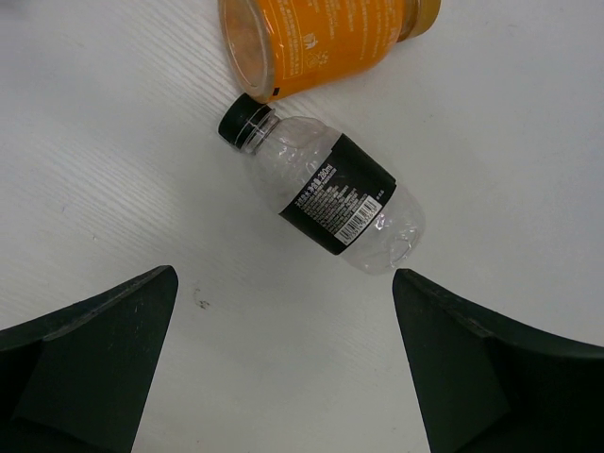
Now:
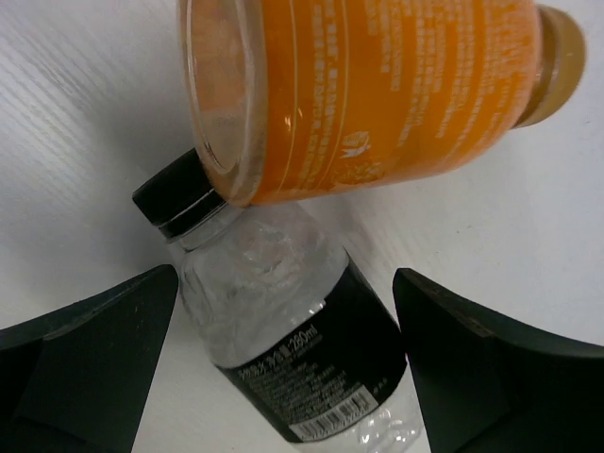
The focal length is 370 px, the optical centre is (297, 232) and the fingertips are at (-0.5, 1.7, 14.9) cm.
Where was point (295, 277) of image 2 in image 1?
[312, 143]
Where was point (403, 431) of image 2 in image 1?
[405, 231]
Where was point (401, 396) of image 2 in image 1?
[398, 204]
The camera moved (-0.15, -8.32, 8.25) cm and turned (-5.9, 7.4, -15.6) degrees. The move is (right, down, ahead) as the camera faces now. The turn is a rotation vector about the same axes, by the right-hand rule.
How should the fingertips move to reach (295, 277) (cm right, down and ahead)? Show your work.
Match in image 1: (312, 143)
Lens distortion: small
Corrected for the turn = (312, 143) rotated by (5.9, -7.4, 15.6) degrees = (294, 103)
Disparity in y = 103 − 277 = -174 px
Pixels from centre = 103 − 232 = -129 px
Depth = (focal length × move down − pixels from centre × move ahead) / disparity = (370 × (-8.32) − (-129) × 8.25) / (-174) = (-3078.4 − (-1064.25)) / (-174) = -2014.15 / (-174) = 11.6 cm
Right of the camera = (x − centre x) × depth / focal length = (295 − 297) × 11.6 / 370 = -0.1 cm
Down from the camera = (y − centre y) × depth / focal length = (277 − 232) × 11.6 / 370 = 1.4 cm
Offset = (right, down, depth) − fingertips = (-0.1, 1.4, 11.6) − (-0.5, 1.7, 14.9) = (0.4, -0.3, -3.3) cm
Is that point where the fingertips would close? no
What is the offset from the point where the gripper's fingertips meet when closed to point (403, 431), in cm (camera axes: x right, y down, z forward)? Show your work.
Match in image 1: (405, 231)
Lens distortion: small
Corrected for the turn = (405, 231) rotated by (5.9, -7.4, 15.6) degrees = (357, 216)
Disparity in y = 216 − 431 = -215 px
Pixels from centre = 216 − 232 = -16 px
Depth = (focal length × move down − pixels from centre × move ahead) / disparity = (370 × (-8.32) − (-16) × 8.25) / (-215) = (-3078.4 − (-132)) / (-215) = -2946.4 / (-215) = 13.7 cm
Right of the camera ≈ 4.0 cm
Down from the camera ≈ 7.5 cm
Offset = (right, down, depth) − fingertips = (4.0, 7.5, 13.7) − (-0.5, 1.7, 14.9) = (4.5, 5.8, -1.2) cm
Is that point where the fingertips would close? no
